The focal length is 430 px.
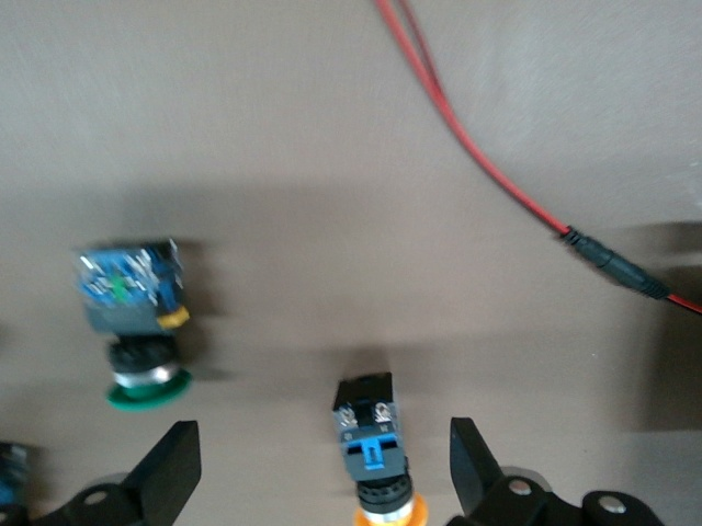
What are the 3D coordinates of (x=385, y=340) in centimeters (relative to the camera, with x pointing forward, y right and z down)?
(22.3, 1.6, 3.8)

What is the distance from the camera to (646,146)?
7.48 inches

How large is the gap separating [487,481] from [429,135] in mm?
141

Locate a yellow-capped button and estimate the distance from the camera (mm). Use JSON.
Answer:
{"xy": [373, 453], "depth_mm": 204}

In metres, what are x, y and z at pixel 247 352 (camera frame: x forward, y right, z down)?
(0.228, -0.057, 0.045)

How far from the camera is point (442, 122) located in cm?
19.0

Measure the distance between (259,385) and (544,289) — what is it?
158 millimetres

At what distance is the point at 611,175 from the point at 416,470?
18.9cm

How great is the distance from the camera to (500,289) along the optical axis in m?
0.212

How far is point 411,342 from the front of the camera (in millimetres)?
223

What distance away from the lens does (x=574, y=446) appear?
238 mm

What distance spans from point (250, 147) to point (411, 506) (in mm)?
197

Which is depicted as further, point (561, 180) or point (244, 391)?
point (244, 391)

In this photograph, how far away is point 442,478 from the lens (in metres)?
0.249

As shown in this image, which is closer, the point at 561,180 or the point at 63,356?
the point at 561,180

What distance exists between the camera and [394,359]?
0.226 meters

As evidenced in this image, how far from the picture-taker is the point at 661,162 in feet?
0.630

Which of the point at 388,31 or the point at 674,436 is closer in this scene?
the point at 388,31
